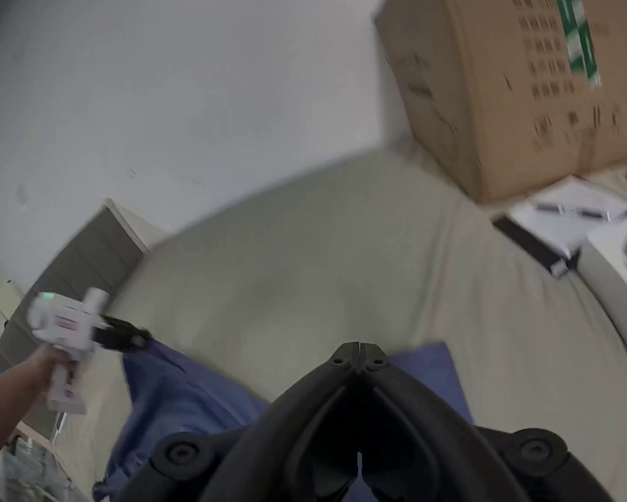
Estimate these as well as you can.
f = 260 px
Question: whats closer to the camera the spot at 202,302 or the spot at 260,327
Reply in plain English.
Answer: Between the spot at 260,327 and the spot at 202,302, the nearer to the camera turns out to be the spot at 260,327.

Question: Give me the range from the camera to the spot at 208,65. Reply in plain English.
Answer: The spot at 208,65 has a depth from the camera of 77.6 centimetres.

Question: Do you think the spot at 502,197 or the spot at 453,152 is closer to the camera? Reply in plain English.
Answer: Of the spot at 502,197 and the spot at 453,152, nearest the camera position is the spot at 502,197.

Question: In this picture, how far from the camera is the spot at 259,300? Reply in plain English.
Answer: Relative to the camera, the spot at 259,300 sits at a depth of 50.1 centimetres.

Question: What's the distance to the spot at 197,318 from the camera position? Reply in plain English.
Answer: The spot at 197,318 lies at roughly 55.7 centimetres from the camera.

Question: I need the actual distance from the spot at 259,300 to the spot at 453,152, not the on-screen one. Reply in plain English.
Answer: The spot at 453,152 lies at a distance from the spot at 259,300 of about 51.1 centimetres.

